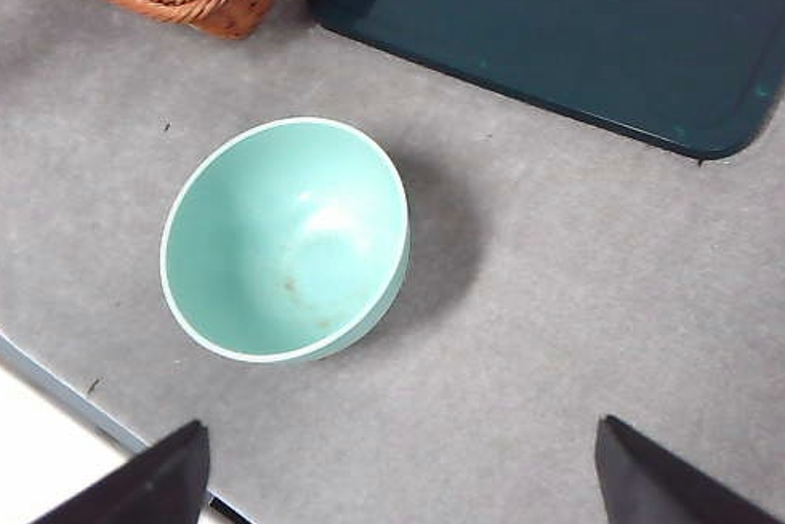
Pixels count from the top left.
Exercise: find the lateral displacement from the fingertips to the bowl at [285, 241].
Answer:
The left-right offset of the bowl at [285, 241] with respect to the end effector is 6.2 centimeters to the left.
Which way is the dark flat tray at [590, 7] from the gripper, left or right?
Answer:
In this image, the dark flat tray at [590, 7] sits on the gripper's right.
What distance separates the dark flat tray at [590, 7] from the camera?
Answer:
In this image, the depth of the dark flat tray at [590, 7] is roughly 38.6 centimeters.
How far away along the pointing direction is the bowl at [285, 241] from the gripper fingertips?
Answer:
Along where the gripper points, the separation between its tips and the bowl at [285, 241] is 25.8 centimeters.
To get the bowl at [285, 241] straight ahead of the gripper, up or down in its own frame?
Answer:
In the tool frame, the vertical direction toward the bowl at [285, 241] is down.
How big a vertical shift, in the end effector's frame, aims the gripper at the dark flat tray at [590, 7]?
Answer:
For the arm to point straight at the dark flat tray at [590, 7], its up/down shift in the gripper's own frame is 6.2 centimeters up.
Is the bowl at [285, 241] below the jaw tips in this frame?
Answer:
No.
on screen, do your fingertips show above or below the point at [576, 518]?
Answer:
The fingertips appear above the point at [576, 518] in the camera image.
